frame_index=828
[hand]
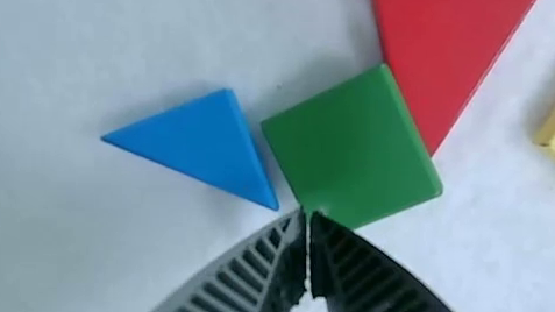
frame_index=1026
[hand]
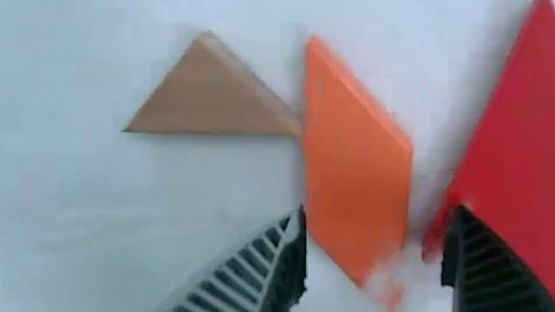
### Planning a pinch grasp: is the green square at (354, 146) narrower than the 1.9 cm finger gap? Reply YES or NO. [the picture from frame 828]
NO.

